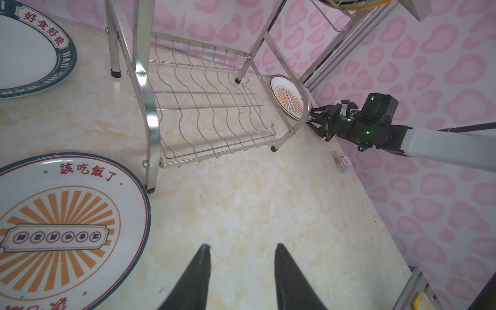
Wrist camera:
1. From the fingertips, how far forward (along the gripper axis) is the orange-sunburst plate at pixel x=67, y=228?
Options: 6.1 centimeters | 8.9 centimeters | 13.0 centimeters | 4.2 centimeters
8.9 centimeters
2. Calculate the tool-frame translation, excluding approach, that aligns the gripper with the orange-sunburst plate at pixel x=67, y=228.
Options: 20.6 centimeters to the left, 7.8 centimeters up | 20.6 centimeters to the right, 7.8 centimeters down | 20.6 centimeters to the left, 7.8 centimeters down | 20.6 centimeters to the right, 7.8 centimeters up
20.6 centimeters to the left, 7.8 centimeters down
